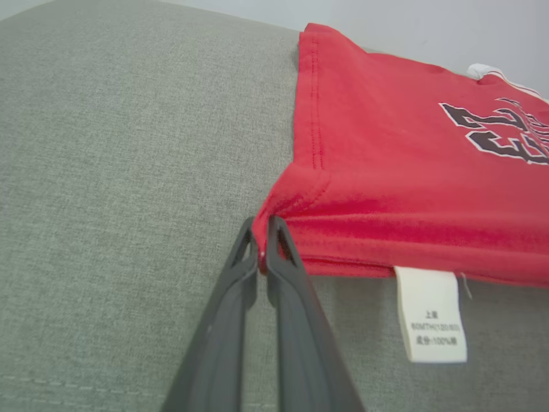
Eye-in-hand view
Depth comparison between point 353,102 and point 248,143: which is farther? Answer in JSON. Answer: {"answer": "point 353,102"}
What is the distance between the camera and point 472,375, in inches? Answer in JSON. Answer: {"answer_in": 5.1}
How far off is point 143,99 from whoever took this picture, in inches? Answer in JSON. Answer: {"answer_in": 7.0}
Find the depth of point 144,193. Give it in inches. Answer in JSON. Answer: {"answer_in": 5.5}
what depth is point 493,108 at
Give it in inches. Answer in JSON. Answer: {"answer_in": 10.4}
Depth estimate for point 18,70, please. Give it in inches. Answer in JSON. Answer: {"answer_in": 7.0}
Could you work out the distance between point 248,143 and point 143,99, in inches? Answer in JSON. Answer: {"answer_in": 3.1}
